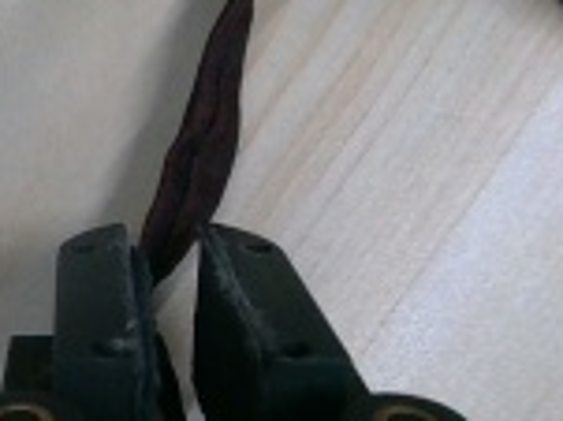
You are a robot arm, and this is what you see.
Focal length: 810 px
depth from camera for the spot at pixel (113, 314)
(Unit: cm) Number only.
7.5
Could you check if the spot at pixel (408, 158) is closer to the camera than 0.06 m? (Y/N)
N
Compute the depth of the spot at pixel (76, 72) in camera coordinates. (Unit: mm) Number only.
115
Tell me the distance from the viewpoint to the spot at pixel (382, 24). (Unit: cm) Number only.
13.1
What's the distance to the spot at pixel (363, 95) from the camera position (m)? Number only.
0.128
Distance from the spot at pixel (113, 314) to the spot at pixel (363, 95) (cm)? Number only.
6.5
